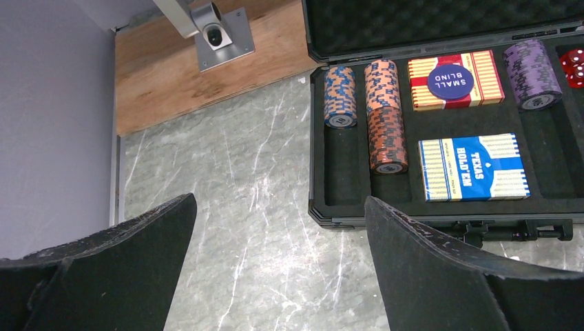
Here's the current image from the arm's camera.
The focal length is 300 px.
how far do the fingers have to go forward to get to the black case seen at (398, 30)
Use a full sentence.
Projected onto the approach axis, the distance from the fingertips to the black case comes to 29.2 cm.
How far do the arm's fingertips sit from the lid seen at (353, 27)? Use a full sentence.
The lid seen at (353, 27) lies roughly 32.1 cm from the fingertips.
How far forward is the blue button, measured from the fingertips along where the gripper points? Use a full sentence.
The approach-axis offset between the TCP and the blue button is 20.3 cm.
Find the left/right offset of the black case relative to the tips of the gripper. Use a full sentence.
Measured sideways from the fingers, the position of the black case is 13.9 cm right.
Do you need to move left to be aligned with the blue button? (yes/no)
No
